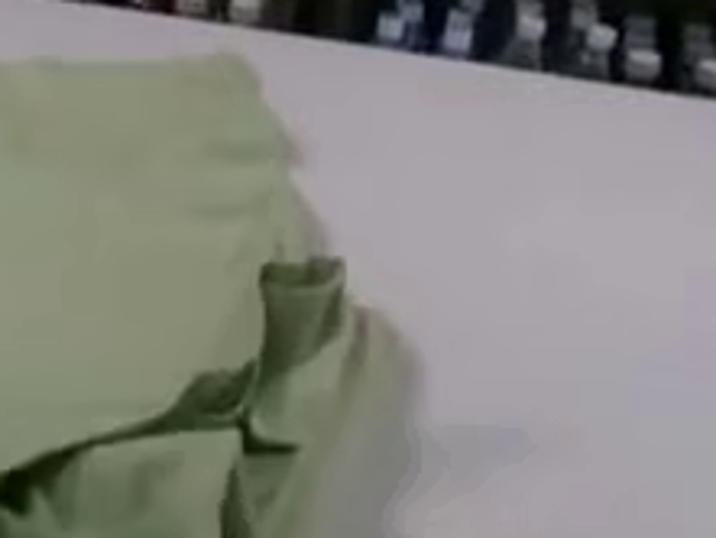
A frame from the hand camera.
(1) How far is the spot at pixel (215, 173) from where the picture was taken? Tell me briefly.
Solution: The camera sees the spot at pixel (215, 173) at a depth of 49.2 cm.
(2) How far away does the spot at pixel (335, 1) sit from the point where this was shot? Tell me briefly.
Solution: Measured from the camera, the spot at pixel (335, 1) is 128.3 cm away.
(3) the depth at the spot at pixel (189, 371)? Tell me briefly.
Solution: The distance from the camera to the spot at pixel (189, 371) is 36.2 cm.
